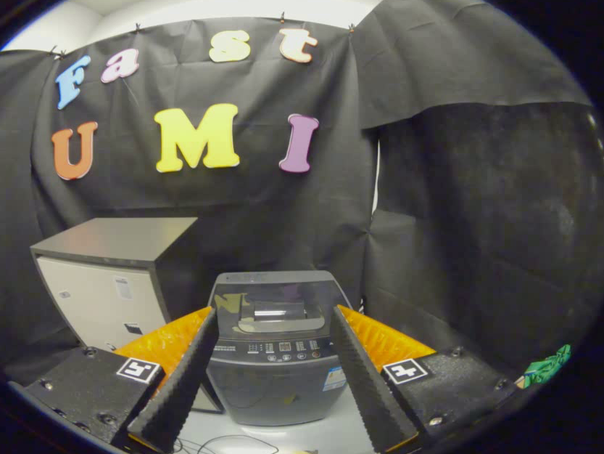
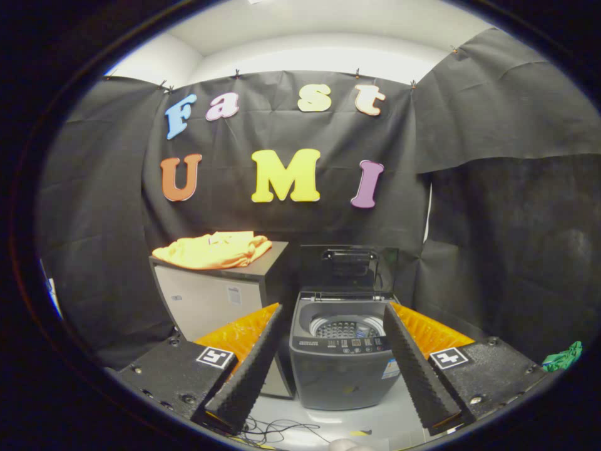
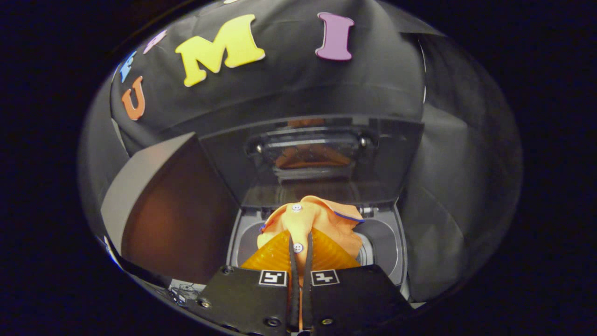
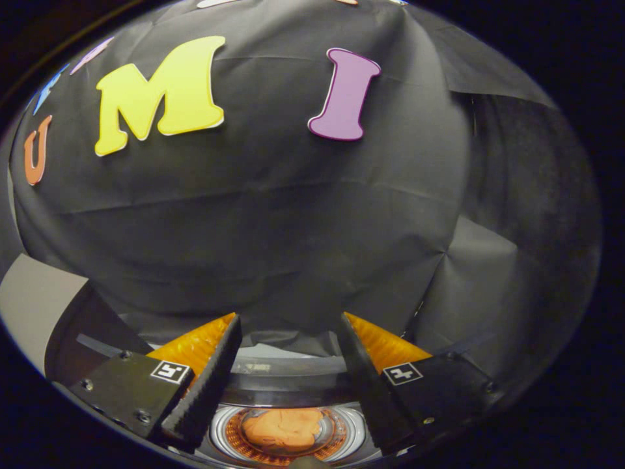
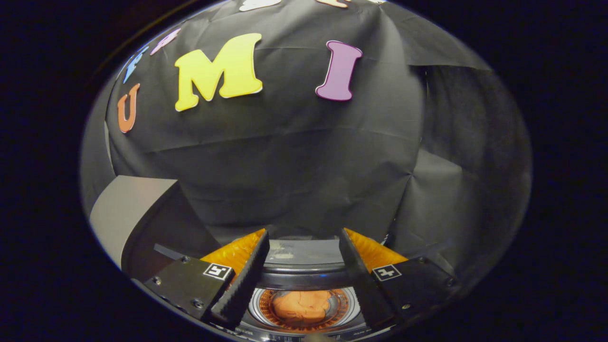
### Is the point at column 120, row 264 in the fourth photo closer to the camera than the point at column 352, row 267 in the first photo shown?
Yes.

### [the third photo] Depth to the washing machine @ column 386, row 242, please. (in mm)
Approx. 249 millimeters.

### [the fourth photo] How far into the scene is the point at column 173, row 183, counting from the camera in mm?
Approx. 390 millimeters.

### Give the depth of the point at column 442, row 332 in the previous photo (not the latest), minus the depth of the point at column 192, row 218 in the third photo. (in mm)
254 millimeters.

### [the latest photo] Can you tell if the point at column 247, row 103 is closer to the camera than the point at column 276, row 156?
Yes.

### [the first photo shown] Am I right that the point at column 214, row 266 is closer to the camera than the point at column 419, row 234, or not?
No.

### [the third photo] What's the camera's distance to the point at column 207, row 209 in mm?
Approx. 294 millimeters.

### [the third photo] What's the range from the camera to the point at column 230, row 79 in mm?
Approx. 423 millimeters.

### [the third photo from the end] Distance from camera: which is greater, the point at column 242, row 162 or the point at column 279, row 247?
The point at column 242, row 162.

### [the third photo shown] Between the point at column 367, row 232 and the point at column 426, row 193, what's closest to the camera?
The point at column 367, row 232.

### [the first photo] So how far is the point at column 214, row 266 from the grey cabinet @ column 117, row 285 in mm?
Approx. 710 millimeters.

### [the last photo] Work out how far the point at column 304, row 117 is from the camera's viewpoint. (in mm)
Approx. 501 millimeters.

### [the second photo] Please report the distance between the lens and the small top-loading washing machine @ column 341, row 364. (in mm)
Approx. 454 millimeters.

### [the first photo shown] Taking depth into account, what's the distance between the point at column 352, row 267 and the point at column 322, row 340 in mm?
Approx. 642 millimeters.

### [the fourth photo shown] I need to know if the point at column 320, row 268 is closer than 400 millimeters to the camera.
No.

